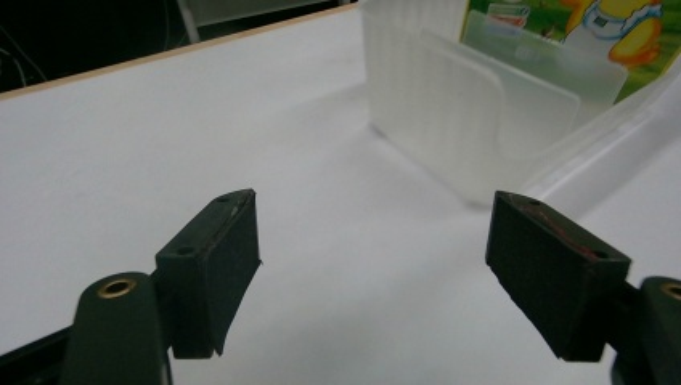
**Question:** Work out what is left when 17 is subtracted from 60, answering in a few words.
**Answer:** 43 is left.

**Question:** Depth estimate for the tray at (450, 105), please. Roughly is fine.
**Answer:** about 0.19 m

**Question:** What's the length of the vector from the tray at (450, 105) to the spot at pixel (514, 64)? Roughly is fine.
**Answer:** about 0.12 m

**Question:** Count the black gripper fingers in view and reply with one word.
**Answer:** Two

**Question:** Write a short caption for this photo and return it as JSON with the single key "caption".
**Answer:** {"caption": "An open black gripper above a white table, with a translucent plastic container nearby"}

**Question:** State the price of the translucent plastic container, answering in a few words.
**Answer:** Can't tell from the photo.

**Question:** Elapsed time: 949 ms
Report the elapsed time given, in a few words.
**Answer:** 949 ms

